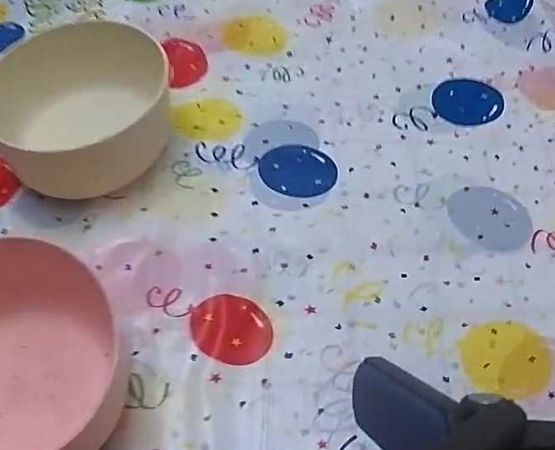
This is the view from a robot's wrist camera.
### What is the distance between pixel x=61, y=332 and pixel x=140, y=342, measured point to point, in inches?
about 1.6 inches

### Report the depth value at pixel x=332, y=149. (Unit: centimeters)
about 36.5 centimeters

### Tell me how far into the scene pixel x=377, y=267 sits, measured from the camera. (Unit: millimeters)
about 320 millimeters

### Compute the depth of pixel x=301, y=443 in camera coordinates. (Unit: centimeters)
about 26.8 centimeters

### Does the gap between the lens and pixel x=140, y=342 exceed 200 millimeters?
yes

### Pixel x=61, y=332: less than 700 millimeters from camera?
yes

